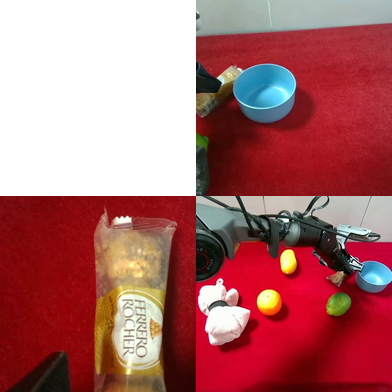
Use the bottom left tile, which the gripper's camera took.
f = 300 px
**Question:** the 3d offset from hand to the snack packet at pixel (130, 324) in hand frame
No need to be exact.
**Answer:** 0 inches to the left / 0 inches up / 1 inch forward

